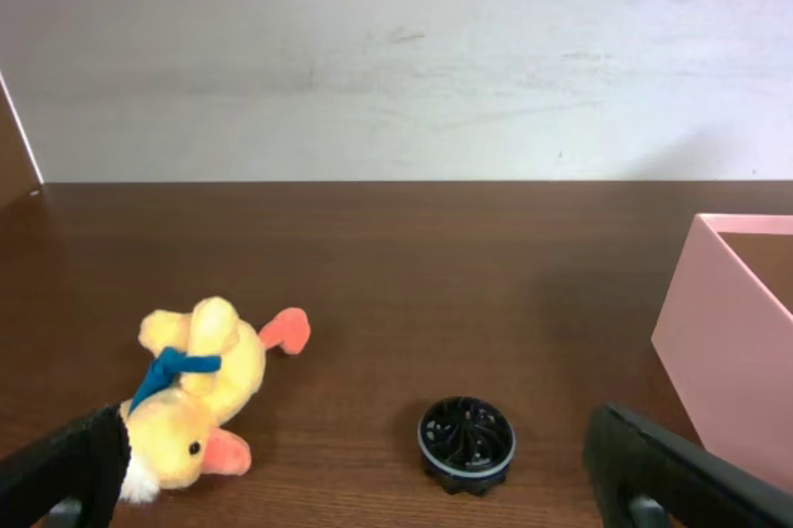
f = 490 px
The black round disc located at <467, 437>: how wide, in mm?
The real-world width of the black round disc located at <467, 437> is close to 51 mm.

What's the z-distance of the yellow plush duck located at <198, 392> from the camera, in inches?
The yellow plush duck located at <198, 392> lies at roughly 10.6 in from the camera.

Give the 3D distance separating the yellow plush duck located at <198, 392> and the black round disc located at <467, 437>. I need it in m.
The vector from the yellow plush duck located at <198, 392> to the black round disc located at <467, 437> has a length of 0.150 m.

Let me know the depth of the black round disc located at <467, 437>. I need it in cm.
Relative to the camera, the black round disc located at <467, 437> sits at a depth of 26.4 cm.

